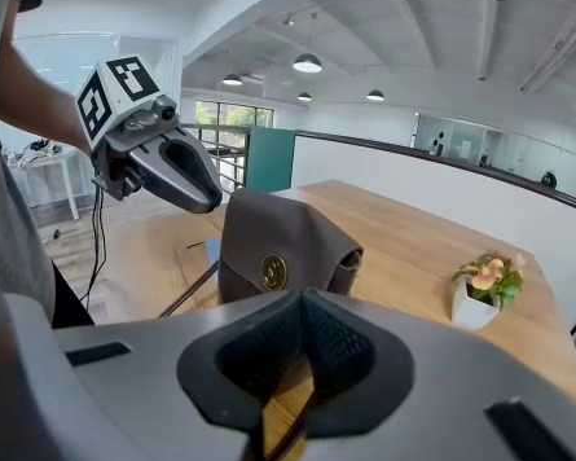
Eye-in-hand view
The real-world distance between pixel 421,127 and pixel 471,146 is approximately 6.0 ft.
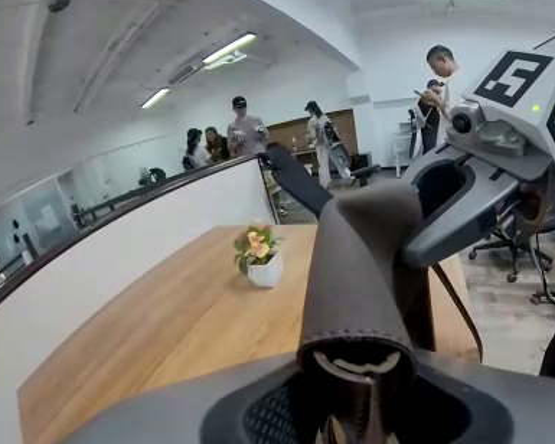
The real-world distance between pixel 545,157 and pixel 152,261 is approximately 3.5 ft.
